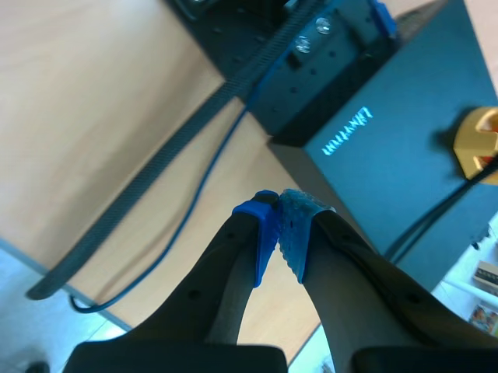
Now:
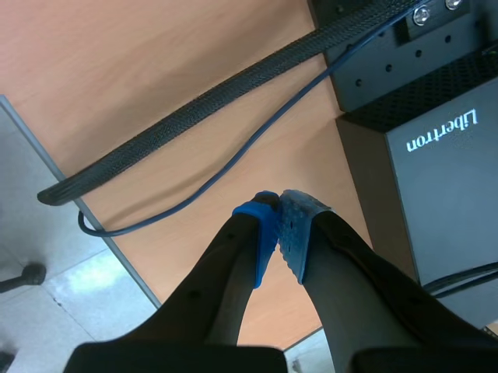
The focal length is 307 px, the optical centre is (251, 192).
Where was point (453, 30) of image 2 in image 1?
[333, 46]
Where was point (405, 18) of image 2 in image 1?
[291, 50]
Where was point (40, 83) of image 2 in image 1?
[3, 197]
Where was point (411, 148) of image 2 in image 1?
[328, 152]
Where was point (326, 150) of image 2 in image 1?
[268, 170]
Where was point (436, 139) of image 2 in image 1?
[345, 138]
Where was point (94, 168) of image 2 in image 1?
[72, 253]
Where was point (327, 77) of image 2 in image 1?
[247, 112]
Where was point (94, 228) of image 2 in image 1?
[88, 306]
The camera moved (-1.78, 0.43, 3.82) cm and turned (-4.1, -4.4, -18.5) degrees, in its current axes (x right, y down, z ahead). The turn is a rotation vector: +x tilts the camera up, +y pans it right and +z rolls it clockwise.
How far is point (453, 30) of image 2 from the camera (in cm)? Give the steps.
Match in image 1: (333, 46)
Lens distortion: small
With the camera's turn undone = (333, 46) rotated by (4.1, 4.4, 18.5) degrees = (411, 54)
Shift in x = 411 - 453 = -42 px
Pixels from centre = 411 - 251 = 160 px
Depth = (focal length · move right - pixels from centre · move ahead) / shift = (307 · (-1.78) - 160 · 3.82) / (-42) = (-546.46 - 611.2) / (-42) = -1157.66 / (-42) = 27.6 cm
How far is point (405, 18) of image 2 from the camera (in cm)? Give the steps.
Match in image 1: (291, 50)
Lens distortion: small
With the camera's turn undone = (291, 50) rotated by (4.1, 4.4, 18.5) degrees = (366, 45)
Shift in x = 366 - 405 = -39 px
Pixels from centre = 366 - 251 = 115 px
Depth = (focal length · move right - pixels from centre · move ahead) / shift = (307 · (-1.78) - 115 · 3.82) / (-39) = (-546.46 - 439.3) / (-39) = -985.76 / (-39) = 25.3 cm
